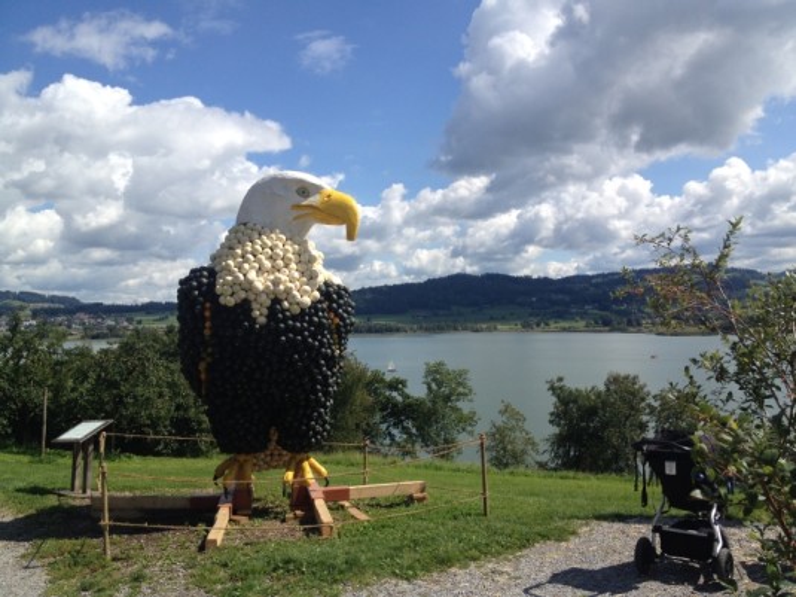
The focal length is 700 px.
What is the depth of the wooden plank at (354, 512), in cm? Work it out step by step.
Edges: (340, 502), (367, 520)
Physical size ≈ 43.9 cm
Apparent size = √((367 - 340)² + (520 - 502)²) = 32 px
Depth = focal length × physical size / apparent size = 700 × 43.9 / 32 = 960.3 cm
